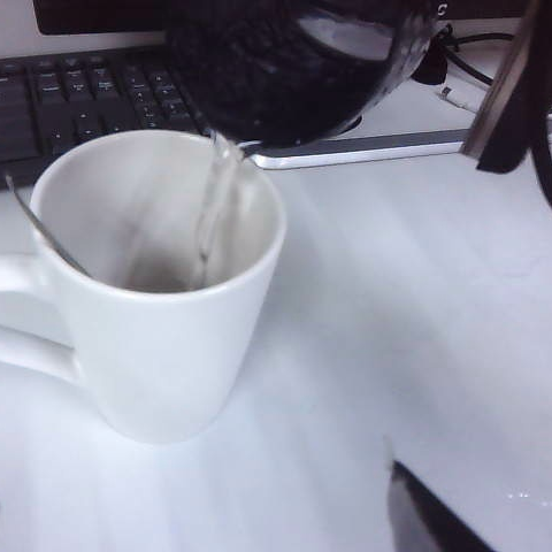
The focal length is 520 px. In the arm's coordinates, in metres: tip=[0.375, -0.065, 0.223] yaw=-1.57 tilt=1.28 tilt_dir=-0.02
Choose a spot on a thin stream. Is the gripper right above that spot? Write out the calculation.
Thin stream: pixel (217, 208)
Going straight down, the gripper lands: below the picture
Gap right in the picture ~ 0.002 m
Gap up in the picture ~ 0.131 m
Picture right, in the arm's axes = (cos(yaw), sin(yaw)) = (cos(-1.57), sin(-1.57)) = (0.001, -1.000)
Picture up, in the arm's axes = (-sin(yaw), cos(yaw)) = (1.000, 0.001)
Move = gap right * picture right + gap up * picture up = 0.002 * (0.001, -1.000) + 0.131 * (1.000, 0.001) = (0.131, -0.002) m
Target = tip + move = (0.375, -0.065) + (0.131, -0.002) = (0.506, -0.067) m
Length of the move = sqrt(0.131**2 + (-0.002)**2) = 0.131 m
Lined up (within 0.02 m)? 0.131 >= 0.02, so no
